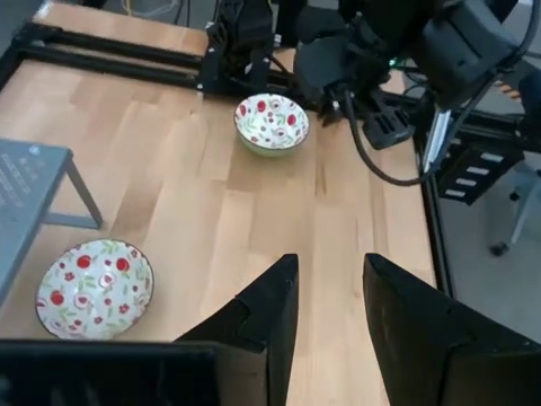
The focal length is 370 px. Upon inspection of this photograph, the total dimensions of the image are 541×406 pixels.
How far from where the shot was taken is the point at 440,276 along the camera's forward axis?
1.779 ft

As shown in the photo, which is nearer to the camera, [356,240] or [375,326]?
[375,326]

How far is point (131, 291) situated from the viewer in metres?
0.457

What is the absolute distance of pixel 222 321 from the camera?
2.65 inches

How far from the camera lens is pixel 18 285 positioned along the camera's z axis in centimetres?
45.6

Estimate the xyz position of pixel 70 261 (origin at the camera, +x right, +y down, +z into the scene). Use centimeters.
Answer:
(-23.5, 6.8, 43.7)

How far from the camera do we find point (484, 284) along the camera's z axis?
4.948 ft

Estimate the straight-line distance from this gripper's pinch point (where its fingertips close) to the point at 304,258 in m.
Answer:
0.425

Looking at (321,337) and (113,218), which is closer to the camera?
(321,337)

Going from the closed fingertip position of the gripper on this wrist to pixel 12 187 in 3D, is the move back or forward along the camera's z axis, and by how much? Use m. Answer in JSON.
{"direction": "forward", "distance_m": 0.246}

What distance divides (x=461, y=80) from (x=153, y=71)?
1.828 ft

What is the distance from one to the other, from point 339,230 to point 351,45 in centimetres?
28.8

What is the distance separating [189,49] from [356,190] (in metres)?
0.438

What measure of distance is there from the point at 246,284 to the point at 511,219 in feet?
6.657

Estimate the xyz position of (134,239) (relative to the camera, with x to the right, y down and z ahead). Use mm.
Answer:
(-186, 51, 510)

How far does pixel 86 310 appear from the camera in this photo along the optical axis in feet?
1.442

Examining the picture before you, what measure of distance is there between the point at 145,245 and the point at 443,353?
49.1 cm

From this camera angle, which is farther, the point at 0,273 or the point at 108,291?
the point at 108,291

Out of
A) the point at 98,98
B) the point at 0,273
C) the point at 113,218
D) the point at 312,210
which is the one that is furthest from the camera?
the point at 98,98

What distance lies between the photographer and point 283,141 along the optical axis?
62.9 centimetres

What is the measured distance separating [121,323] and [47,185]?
0.175m

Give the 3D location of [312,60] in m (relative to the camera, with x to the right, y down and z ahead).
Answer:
(0.042, -0.140, 0.358)

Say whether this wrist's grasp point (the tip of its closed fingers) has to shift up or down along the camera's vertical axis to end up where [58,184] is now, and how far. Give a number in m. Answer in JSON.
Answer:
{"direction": "up", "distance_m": 0.039}

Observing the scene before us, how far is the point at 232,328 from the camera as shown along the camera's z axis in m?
0.062

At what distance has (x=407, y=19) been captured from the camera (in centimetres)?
30.8

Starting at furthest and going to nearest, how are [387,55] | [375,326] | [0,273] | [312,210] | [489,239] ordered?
[489,239], [312,210], [387,55], [0,273], [375,326]

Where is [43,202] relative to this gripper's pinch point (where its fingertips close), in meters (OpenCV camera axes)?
(-0.229, -0.021, 0.244)
